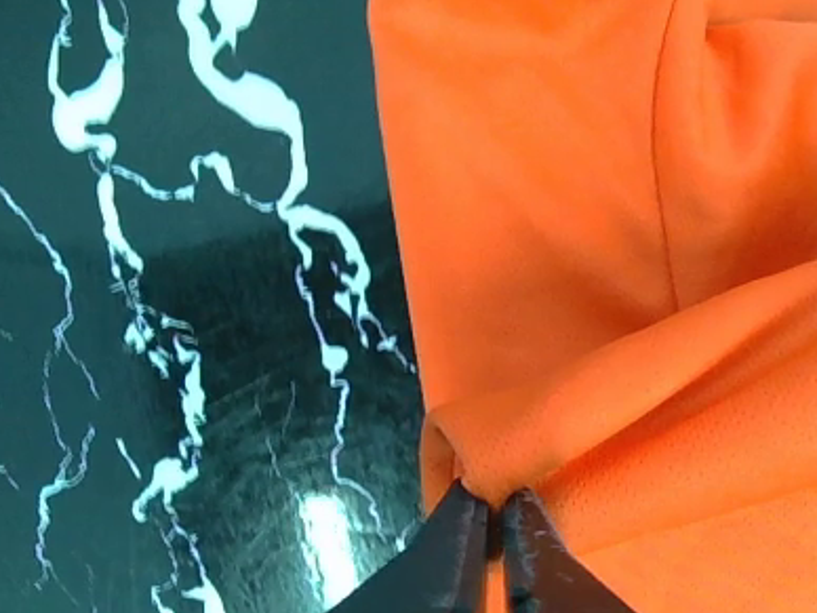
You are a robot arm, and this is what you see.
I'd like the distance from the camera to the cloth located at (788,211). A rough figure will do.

20 cm

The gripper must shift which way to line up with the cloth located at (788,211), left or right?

Right

